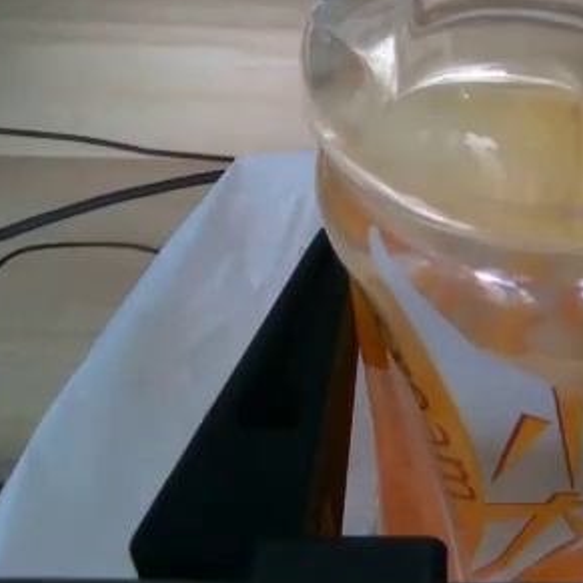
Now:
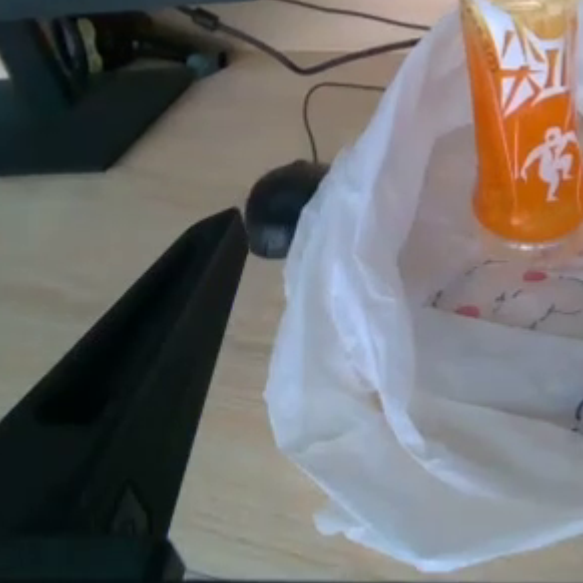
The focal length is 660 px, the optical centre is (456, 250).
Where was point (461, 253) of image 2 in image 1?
out of view
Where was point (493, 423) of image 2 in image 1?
out of view
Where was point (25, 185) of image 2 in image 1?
out of view
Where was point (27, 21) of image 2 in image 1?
out of view
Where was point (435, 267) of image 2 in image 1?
out of view
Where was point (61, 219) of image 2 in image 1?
out of view
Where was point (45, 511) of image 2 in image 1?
on the gripper
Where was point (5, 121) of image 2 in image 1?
out of view
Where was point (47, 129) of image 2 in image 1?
out of view
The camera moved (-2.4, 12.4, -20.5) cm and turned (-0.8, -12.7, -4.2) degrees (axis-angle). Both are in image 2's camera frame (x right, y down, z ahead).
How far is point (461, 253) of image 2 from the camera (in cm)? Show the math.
Match in image 1: out of view, so can't triangulate
Depth: about 37.8 cm
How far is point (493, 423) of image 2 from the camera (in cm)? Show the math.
Match in image 1: out of view, so can't triangulate
Depth: about 27.5 cm
